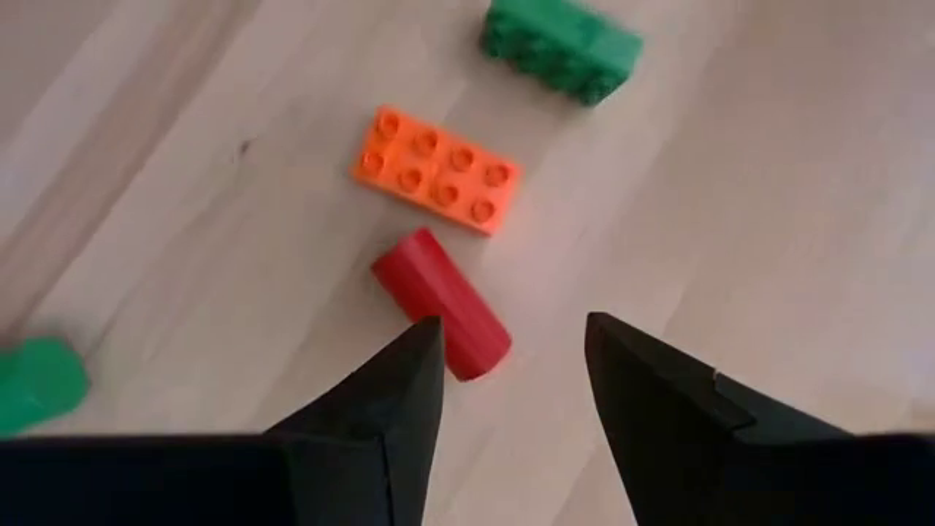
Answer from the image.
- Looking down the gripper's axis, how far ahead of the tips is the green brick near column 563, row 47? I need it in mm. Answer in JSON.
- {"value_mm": 114}
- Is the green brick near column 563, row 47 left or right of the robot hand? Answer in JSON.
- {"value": "right"}
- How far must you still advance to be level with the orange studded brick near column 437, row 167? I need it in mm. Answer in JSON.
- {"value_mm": 99}
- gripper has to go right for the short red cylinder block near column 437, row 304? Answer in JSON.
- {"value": false}
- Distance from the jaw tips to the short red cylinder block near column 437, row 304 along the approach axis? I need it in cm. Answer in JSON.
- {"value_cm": 7.3}
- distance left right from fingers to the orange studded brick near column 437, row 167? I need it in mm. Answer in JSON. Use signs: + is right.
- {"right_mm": -23}
